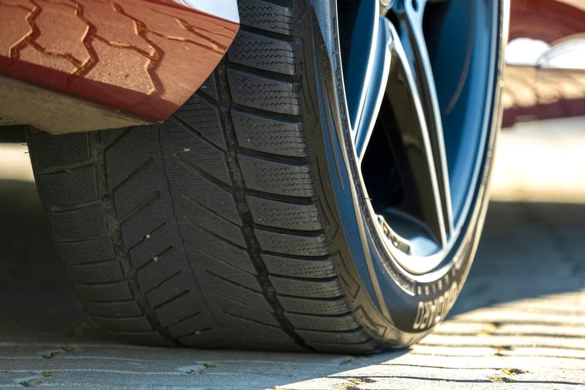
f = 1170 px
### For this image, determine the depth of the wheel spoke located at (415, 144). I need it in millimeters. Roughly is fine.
852

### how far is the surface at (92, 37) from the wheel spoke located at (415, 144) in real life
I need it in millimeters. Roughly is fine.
317

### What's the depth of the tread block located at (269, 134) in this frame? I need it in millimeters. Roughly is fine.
696

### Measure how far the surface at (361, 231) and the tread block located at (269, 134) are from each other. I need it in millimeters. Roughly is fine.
92

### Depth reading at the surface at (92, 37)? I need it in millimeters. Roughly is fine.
606

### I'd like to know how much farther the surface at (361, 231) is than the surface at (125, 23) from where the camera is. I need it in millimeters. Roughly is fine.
127

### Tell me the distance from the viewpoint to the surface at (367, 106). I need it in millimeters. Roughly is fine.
777

